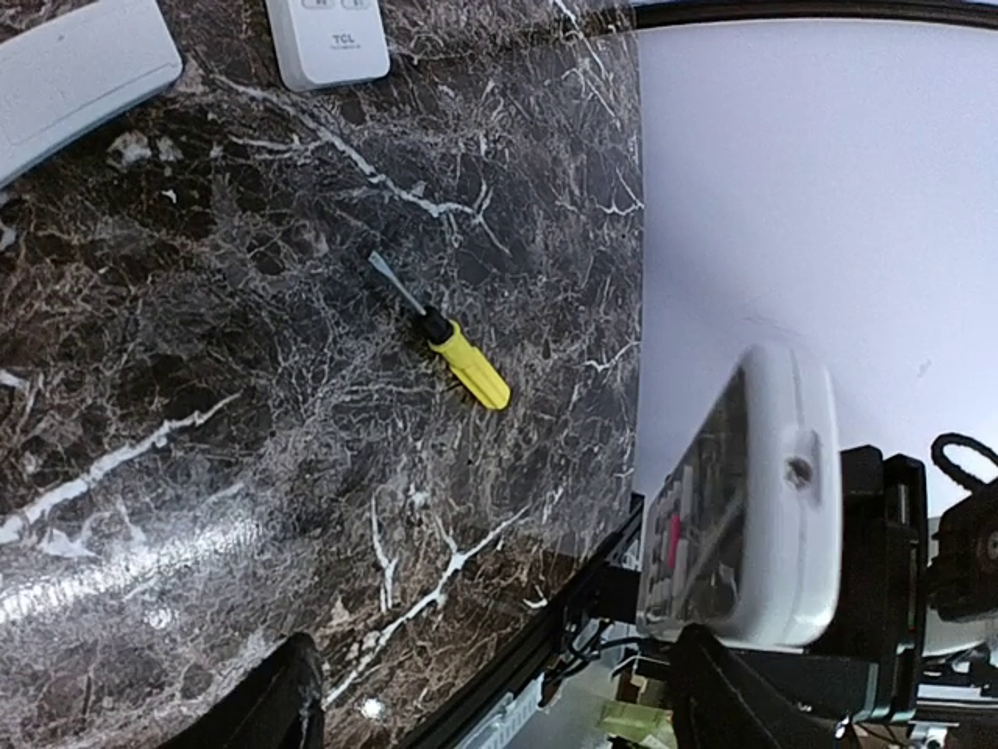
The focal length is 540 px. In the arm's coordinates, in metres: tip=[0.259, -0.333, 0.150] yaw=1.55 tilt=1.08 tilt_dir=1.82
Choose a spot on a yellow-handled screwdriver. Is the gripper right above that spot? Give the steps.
Yellow-handled screwdriver: at (445, 336)
Going straight down, the gripper lands at: (155, 503)
Error right in the image ≈ 0.157 m
Error up in the image ≈ 0.041 m
Image right, in the arm's axes = (cos(yaw), sin(yaw)) = (cos(1.55), sin(1.55)) = (0.021, 1.000)
Image up, in the arm's axes = (-sin(yaw), cos(yaw)) = (-1.000, 0.021)
Move = error right × image right + error up × image up = 0.157 × (0.021, 1.000) + 0.041 × (-1.000, 0.021) = (-0.038, 0.158) m
Target = tip + move = (0.259, -0.333) + (-0.038, 0.158) = (0.221, -0.175) m
Length of the move = √((-0.038)² + 0.158²) = 0.163 m
Lined up (within 0.02 m)? 0.163 ≥ 0.02, so no
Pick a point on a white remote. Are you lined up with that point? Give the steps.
White remote: at (331, 42)
Going straight down, the gripper lands at: (155, 503)
Error right in the image ≈ 0.077 m
Error up in the image ≈ 0.173 m
Image right, in the arm's axes = (cos(yaw), sin(yaw)) = (cos(1.55), sin(1.55)) = (0.021, 1.000)
Image up, in the arm's axes = (-sin(yaw), cos(yaw)) = (-1.000, 0.021)
Move = error right × image right + error up × image up = 0.077 × (0.021, 1.000) + 0.173 × (-1.000, 0.021) = (-0.171, 0.081) m
Target = tip + move = (0.259, -0.333) + (-0.171, 0.081) = (0.088, -0.252) m
Length of the move = √((-0.171)² + 0.081²) = 0.189 m
Lined up (within 0.02 m)? 0.189 ≥ 0.02, so no
